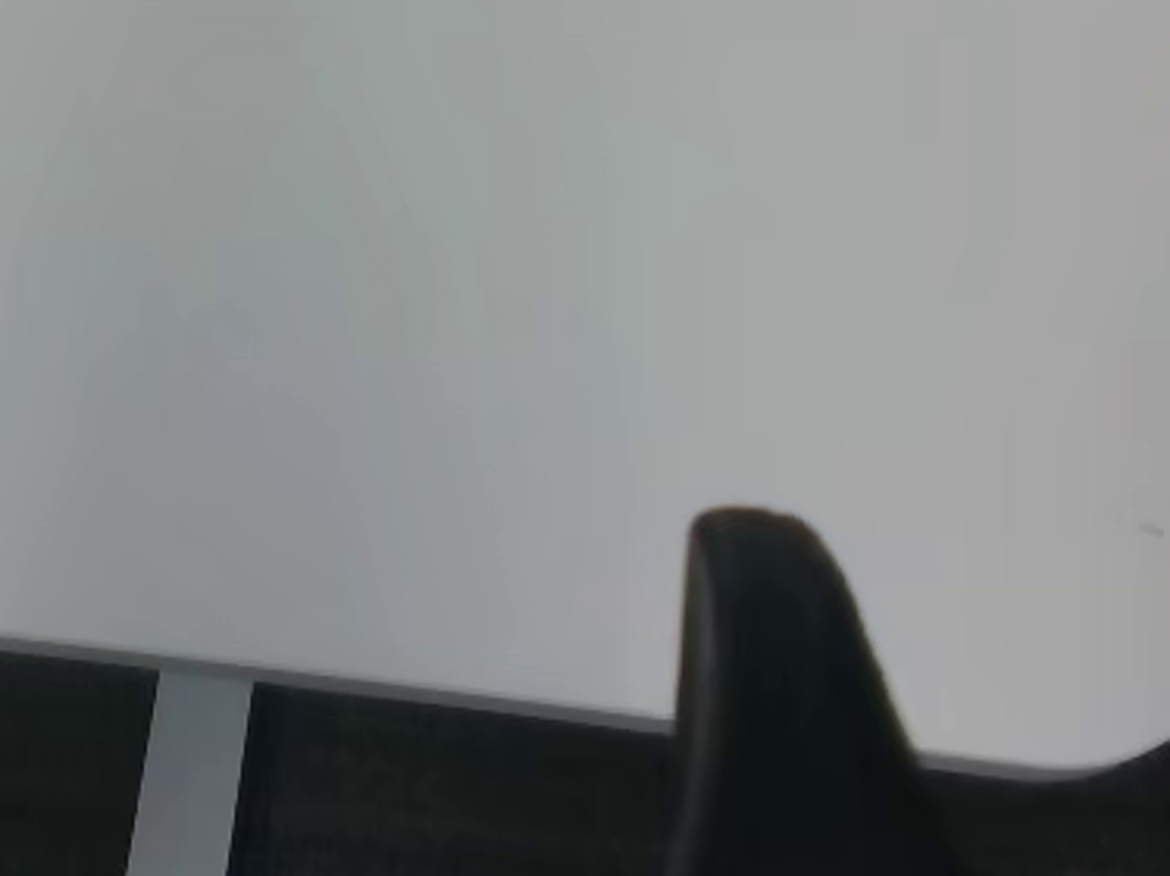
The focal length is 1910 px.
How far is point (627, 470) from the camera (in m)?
0.492
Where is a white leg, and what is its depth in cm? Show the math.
Pixel: (186, 814)
Opposite edges: (139, 801), (235, 815)
Span in the image = sqrt((235 - 139)^2 + (815 - 801)^2) = 97 px
Physical span ≈ 5.7 cm
Depth = focal length * physical span / span in the image = 1910 * 5.7 / 97 = 112.2 cm
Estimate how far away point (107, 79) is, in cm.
54.8
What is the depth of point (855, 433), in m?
0.496
